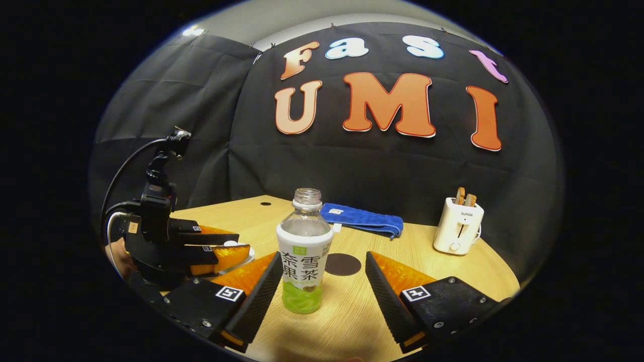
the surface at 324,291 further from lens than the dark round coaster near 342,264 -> Nope.
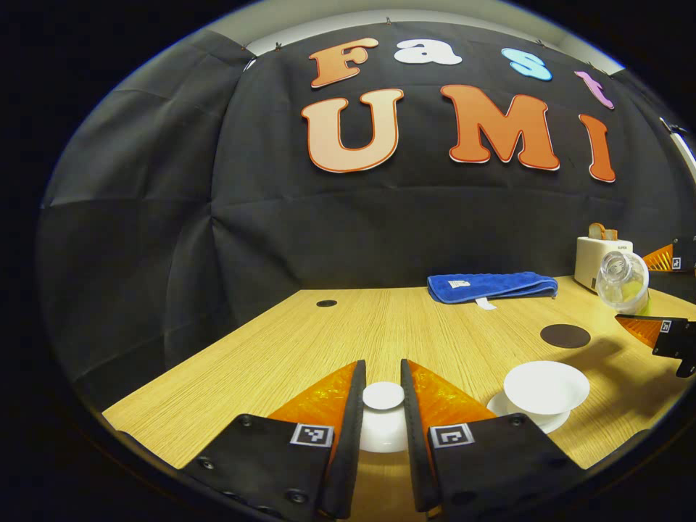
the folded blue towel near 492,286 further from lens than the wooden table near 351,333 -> Yep.
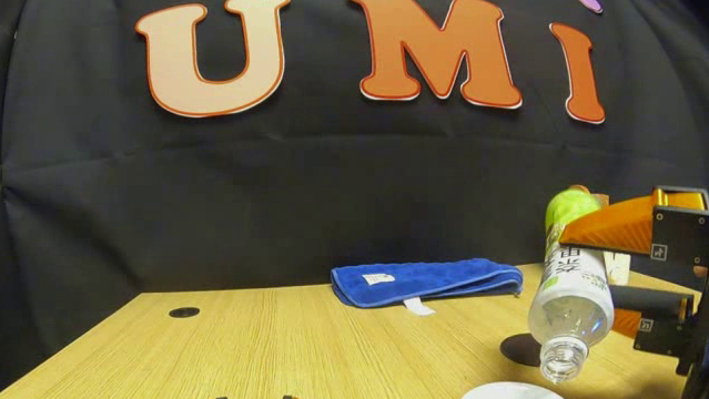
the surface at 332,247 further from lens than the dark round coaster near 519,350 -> Yep.
